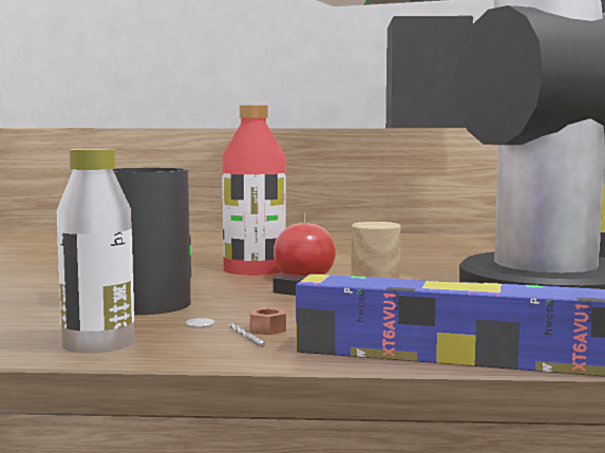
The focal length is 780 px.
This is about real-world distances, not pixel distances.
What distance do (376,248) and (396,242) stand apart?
0.018 meters

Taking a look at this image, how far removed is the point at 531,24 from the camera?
56.8cm

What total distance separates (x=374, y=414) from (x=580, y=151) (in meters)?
0.274

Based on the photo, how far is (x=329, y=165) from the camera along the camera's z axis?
1.168 metres

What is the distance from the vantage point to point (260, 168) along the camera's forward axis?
76.9cm

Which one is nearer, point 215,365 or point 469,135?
point 215,365

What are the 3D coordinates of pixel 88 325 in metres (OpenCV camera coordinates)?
(-0.141, 0.065, 0.511)

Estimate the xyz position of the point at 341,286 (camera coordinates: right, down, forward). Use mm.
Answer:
(25, 39, 503)

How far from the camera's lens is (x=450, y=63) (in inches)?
97.07

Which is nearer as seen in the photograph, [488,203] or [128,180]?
[128,180]

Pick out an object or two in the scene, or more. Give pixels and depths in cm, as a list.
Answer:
- bottle (252, 195): 77.1 cm
- nut (267, 320): 55.8 cm
- box (465, 323): 48.5 cm

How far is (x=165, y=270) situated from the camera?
24.40 inches

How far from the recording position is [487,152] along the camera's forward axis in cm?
115.4

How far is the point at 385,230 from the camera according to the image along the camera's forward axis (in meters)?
0.599

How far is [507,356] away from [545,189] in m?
0.178

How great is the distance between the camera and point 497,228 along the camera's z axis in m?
0.650

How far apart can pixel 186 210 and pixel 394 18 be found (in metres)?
1.969
